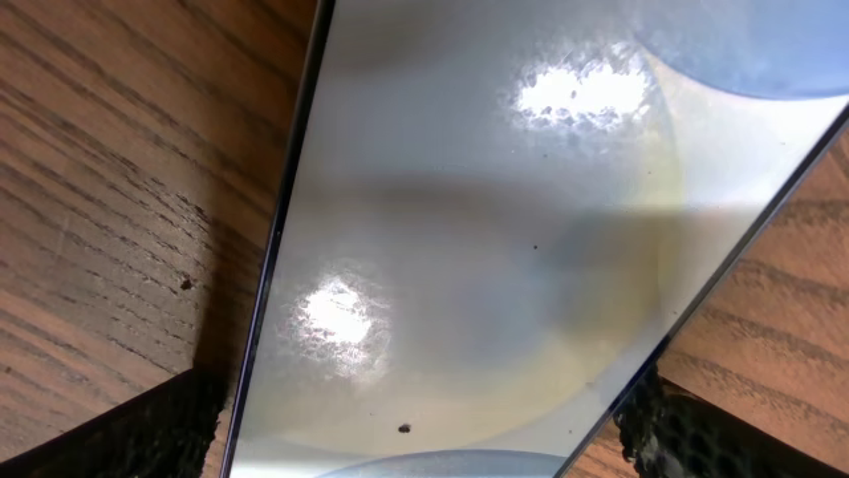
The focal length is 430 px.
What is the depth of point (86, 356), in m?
0.091
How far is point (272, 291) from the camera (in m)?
0.084
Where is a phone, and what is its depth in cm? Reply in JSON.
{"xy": [535, 187], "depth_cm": 7.5}
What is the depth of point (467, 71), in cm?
6.6
